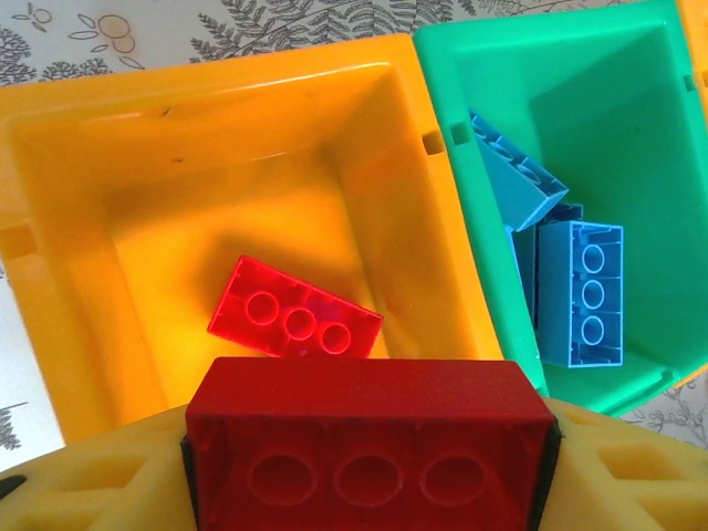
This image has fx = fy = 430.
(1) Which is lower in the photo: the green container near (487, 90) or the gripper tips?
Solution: The gripper tips.
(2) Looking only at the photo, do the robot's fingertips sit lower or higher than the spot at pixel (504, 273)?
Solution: Lower.
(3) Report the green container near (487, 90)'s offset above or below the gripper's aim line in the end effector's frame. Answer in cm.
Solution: Up 5.9 centimetres.
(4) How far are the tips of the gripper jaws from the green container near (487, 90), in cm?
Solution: ~15.4 centimetres.
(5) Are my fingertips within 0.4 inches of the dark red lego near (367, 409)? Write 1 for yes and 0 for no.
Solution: 0
